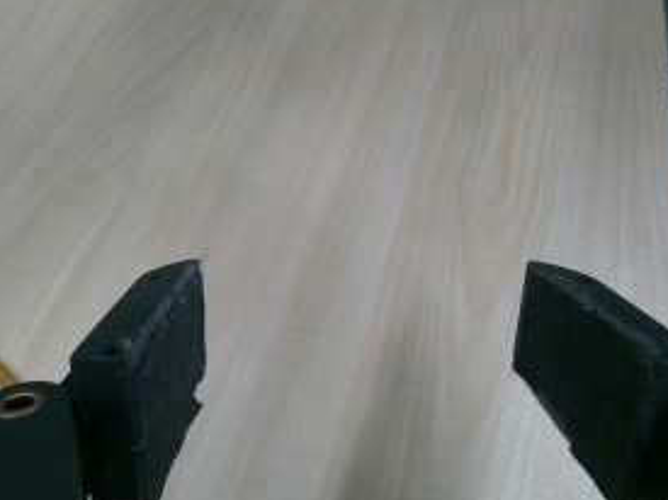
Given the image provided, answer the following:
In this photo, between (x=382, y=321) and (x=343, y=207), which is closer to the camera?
(x=382, y=321)

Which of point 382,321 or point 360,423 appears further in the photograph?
point 382,321

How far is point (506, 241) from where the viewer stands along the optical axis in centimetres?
20.7

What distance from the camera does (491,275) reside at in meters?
0.199

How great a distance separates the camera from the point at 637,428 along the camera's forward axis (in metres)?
0.071

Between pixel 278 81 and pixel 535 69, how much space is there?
129mm

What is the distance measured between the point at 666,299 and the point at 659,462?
141 mm

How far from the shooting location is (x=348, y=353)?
18.3 cm

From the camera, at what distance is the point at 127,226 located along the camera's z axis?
219mm

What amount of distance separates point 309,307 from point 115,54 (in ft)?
0.646

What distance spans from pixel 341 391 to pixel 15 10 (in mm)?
316

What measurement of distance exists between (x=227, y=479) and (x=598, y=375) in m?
0.121

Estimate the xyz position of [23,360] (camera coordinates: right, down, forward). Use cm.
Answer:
(-11.3, 4.0, 18.5)

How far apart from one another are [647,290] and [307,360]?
0.410 feet

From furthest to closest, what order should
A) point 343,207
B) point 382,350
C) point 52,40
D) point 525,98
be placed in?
point 52,40, point 525,98, point 343,207, point 382,350

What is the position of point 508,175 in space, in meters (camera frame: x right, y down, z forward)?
(0.074, -0.031, 0.227)

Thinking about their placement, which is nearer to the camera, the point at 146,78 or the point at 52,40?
the point at 146,78

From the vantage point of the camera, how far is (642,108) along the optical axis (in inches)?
9.74

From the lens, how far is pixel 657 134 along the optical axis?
9.35 inches

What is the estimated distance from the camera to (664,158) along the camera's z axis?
228 mm

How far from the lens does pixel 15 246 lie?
0.708ft

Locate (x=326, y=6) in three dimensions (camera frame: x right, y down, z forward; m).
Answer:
(-0.004, -0.141, 0.308)

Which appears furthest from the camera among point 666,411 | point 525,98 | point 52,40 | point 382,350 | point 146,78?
point 52,40
